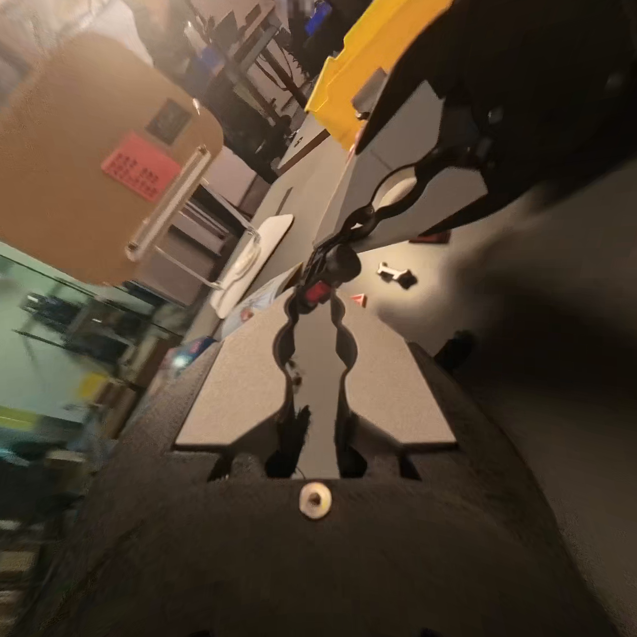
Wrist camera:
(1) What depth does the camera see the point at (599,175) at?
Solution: around 149 mm
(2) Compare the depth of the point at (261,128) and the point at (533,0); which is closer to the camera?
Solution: the point at (533,0)
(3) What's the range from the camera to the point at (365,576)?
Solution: around 41 mm
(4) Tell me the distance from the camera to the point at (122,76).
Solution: around 409 mm
